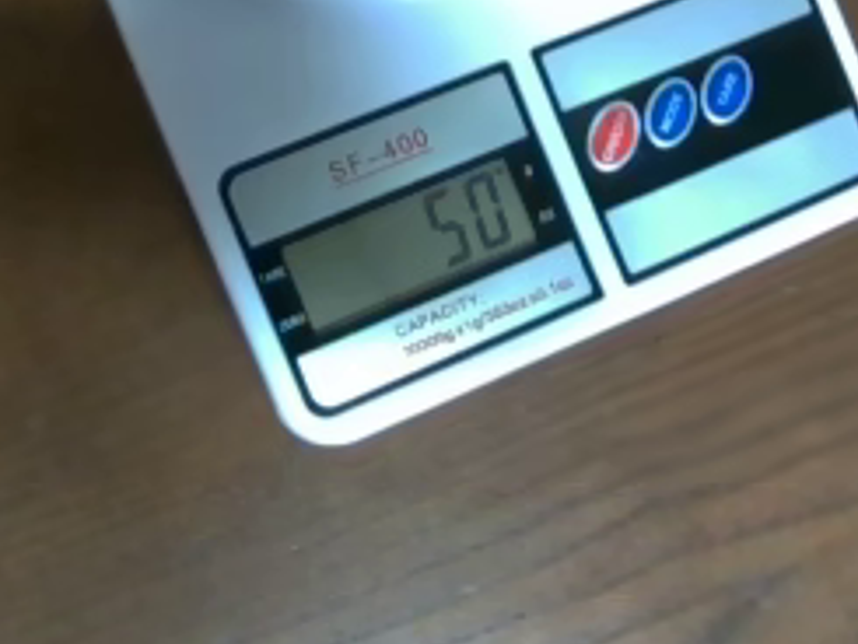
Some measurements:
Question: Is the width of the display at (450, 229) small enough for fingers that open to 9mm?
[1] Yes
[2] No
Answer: [2] No

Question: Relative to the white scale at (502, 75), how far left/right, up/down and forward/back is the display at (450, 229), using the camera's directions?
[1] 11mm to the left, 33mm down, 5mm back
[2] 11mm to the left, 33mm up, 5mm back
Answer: [1] 11mm to the left, 33mm down, 5mm back

